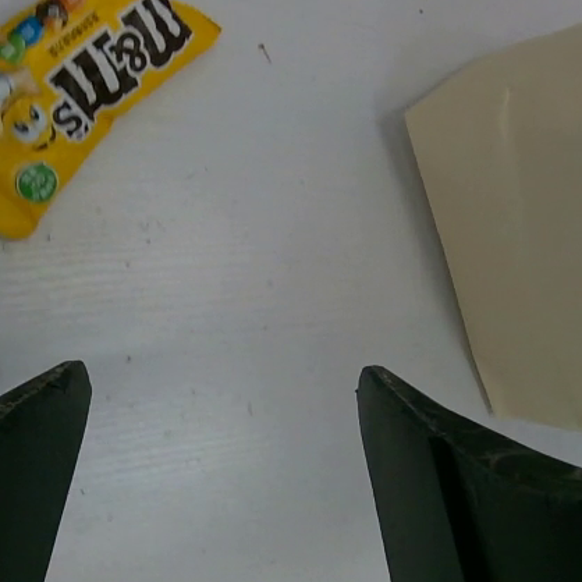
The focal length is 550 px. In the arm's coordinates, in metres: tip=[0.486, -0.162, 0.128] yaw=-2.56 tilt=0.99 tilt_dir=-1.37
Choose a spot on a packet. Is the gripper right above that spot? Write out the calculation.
Packet: at (4, 126)
Spot straight below the gripper: (110, 354)
Error right in the picture: about -0.047 m
Error up in the picture: about 0.087 m
Picture right, in the arm's axes = (cos(yaw), sin(yaw)) = (cos(-2.56), sin(-2.56)) = (-0.836, -0.549)
Picture up, in the arm's axes = (-sin(yaw), cos(yaw)) = (0.549, -0.836)
Move = error right * picture right + error up * picture up = -0.047 * (-0.836, -0.549) + 0.087 * (0.549, -0.836) = (0.087, -0.047) m
Goal = tip + move = (0.486, -0.162) + (0.087, -0.047) = (0.573, -0.209) m
Length of the move = sqrt(0.087^2 + (-0.047)^2) = 0.099 m
Lined up (within 0.02 m)? 0.099 >= 0.02, so no
